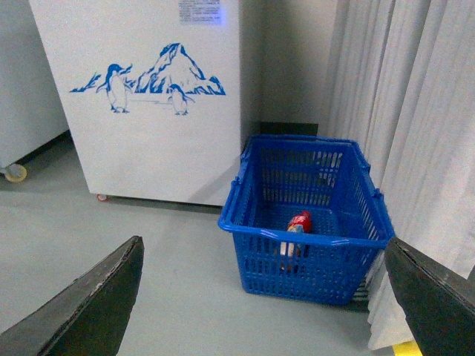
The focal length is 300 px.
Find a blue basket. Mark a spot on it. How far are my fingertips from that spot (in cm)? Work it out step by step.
Where the fingertips would meet: pixel (261, 247), depth ~ 10.0 cm
Blue basket: pixel (326, 278), depth ~ 62.9 cm
Forward = object depth - fingertip depth = 62.9 - 10.0 = 52.9 cm
Right of the fingertips ~ 18.2 cm
Down from the fingertips ~ 18.5 cm
Distance = sqrt(forward**2 + right**2 + down**2) = sqrt(52.9**2 + 18.2**2 + 18.5**2) = 58.9 cm
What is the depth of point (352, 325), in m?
0.65
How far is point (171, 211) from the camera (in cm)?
96.5
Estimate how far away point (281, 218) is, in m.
0.92
